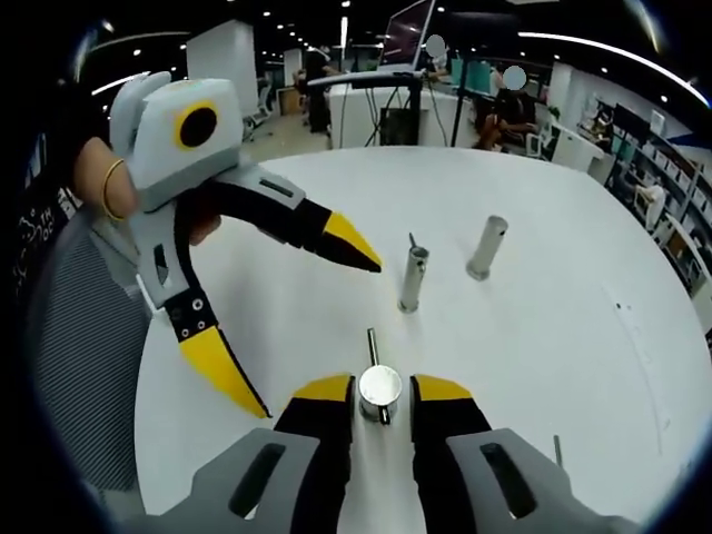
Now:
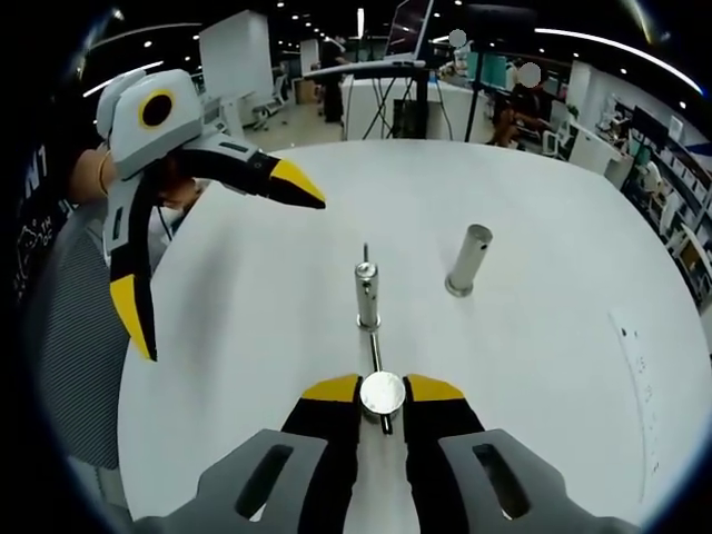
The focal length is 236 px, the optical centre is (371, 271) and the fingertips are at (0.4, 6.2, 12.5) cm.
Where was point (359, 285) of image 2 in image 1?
[412, 265]
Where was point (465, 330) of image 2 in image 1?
[489, 308]
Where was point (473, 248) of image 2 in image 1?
[493, 234]
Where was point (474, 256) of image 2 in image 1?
[493, 242]
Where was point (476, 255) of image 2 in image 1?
[495, 241]
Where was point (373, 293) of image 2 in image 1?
[423, 272]
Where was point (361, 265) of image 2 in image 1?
[414, 248]
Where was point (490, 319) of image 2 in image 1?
[507, 298]
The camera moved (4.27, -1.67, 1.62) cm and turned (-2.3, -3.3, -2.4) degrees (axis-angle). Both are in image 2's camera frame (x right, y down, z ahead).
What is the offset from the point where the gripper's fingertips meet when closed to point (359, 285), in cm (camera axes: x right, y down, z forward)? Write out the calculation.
Same point in image 1: (412, 265)
Lens distortion: small
With the camera's turn undone = (412, 265) rotated by (2.3, 3.3, 2.4) degrees = (427, 257)
Disparity in x = 427 - 359 = 68 px
Pixels from centre = 427 - 371 = 56 px
Depth = (focal length · move right - pixels from centre · move ahead) / disparity = (236 · 4.27 - 56 · 1.62) / 68 = (1007.72 - 90.72) / 68 = 917 / 68 = 13.5 cm
Right of the camera = (x - centre x) · depth / focal length = (359 - 371) · 13.5 / 236 = -0.7 cm
Down from the camera = (y - centre y) · depth / focal length = (285 - 271) · 13.5 / 236 = 0.8 cm
From the fingertips = (right, down, depth) - fingertips = (-0.7, 0.8, 13.5) - (0.4, 6.2, 12.5) = (-1.1, -5.4, 1.0) cm
Would closing now pinch that exact spot? no
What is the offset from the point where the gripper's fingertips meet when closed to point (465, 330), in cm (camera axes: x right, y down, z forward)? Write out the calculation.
Same point in image 1: (489, 308)
Lens distortion: too large to triangulate
Depth by eye ≈ 17.5 cm
Right of the camera ≈ 7.6 cm
Down from the camera ≈ 4.8 cm
From the fingertips = (right, down, depth) - fingertips = (7.6, 4.8, 17.5) - (0.4, 6.2, 12.5) = (7.2, -1.4, 5.0) cm
Would closing now pinch that exact spot? no
